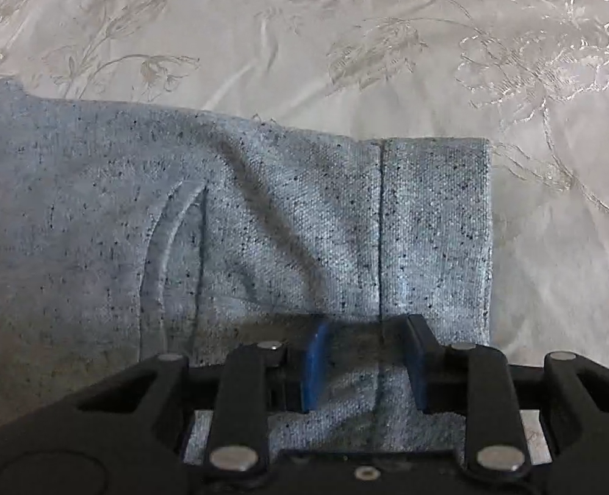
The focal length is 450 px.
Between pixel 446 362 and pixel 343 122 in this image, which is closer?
pixel 446 362

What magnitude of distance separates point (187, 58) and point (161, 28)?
0.046m

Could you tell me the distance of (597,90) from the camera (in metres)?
0.171

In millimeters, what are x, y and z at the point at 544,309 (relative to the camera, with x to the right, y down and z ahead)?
(83, 23, 143)

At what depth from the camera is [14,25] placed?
1.146ft

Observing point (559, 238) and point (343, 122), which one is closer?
point (559, 238)

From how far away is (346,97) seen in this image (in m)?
0.201

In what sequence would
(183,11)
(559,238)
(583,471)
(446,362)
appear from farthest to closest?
(183,11)
(559,238)
(446,362)
(583,471)

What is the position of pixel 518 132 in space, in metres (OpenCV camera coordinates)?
(0.089, -0.049, 0.173)

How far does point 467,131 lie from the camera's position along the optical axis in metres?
0.179

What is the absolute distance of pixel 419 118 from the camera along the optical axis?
0.187m

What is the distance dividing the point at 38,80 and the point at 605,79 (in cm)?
36.2

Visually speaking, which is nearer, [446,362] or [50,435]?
[50,435]

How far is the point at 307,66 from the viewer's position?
215 mm

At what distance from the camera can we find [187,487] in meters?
0.052

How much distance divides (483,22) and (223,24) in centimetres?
14.9

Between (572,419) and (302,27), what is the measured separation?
0.228 metres

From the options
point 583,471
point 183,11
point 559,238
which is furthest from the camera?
point 183,11

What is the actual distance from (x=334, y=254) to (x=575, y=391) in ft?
0.294

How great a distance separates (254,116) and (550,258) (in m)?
0.144

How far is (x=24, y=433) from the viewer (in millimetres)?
60

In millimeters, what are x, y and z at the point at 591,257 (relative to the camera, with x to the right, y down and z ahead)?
(105, 5, 145)

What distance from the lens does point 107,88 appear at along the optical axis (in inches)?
9.86
